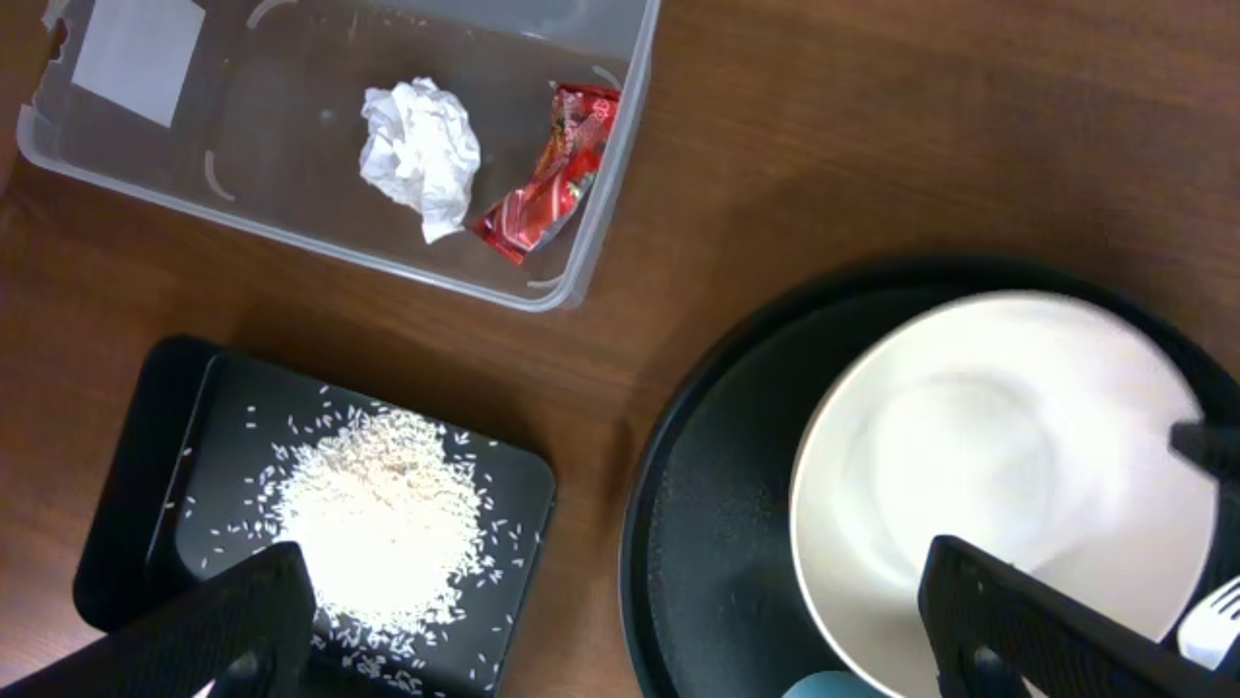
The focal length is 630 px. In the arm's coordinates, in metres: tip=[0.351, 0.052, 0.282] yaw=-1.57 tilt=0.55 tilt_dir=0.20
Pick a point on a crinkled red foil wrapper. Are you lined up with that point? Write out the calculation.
Crinkled red foil wrapper: at (518, 225)
Spot straight below the gripper: (675, 445)
Error right in the picture ≈ -0.091 m
Error up in the picture ≈ 0.128 m
Picture right, in the arm's axes = (cos(yaw), sin(yaw)) = (cos(-1.57), sin(-1.57)) = (0.001, -1.000)
Picture up, in the arm's axes = (-sin(yaw), cos(yaw)) = (1.000, 0.001)
Move = error right * picture right + error up * picture up = -0.091 * (0.001, -1.000) + 0.128 * (1.000, 0.001) = (0.128, 0.091) m
Goal = tip + move = (0.351, 0.052) + (0.128, 0.091) = (0.479, 0.143) m
Distance to move = sqrt(0.128^2 + 0.091^2) = 0.157 m
Lined up (within 0.02 m)? 0.157 >= 0.02, so no
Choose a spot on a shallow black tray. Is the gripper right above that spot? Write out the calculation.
Shallow black tray: at (725, 640)
Spot straight below the gripper: (675, 445)
Error right in the picture ≈ 0.031 m
Error up in the picture ≈ -0.114 m
Picture right, in the arm's axes = (cos(yaw), sin(yaw)) = (cos(-1.57), sin(-1.57)) = (0.001, -1.000)
Picture up, in the arm's axes = (-sin(yaw), cos(yaw)) = (1.000, 0.001)
Move = error right * picture right + error up * picture up = 0.031 * (0.001, -1.000) + (-0.114) * (1.000, 0.001) = (-0.114, -0.031) m
Goal = tip + move = (0.351, 0.052) + (-0.114, -0.031) = (0.237, 0.021) m
Distance to move = sqrt((-0.114)^2 + (-0.031)^2) = 0.118 m
Lined up (within 0.02 m)? 0.118 >= 0.02, so no
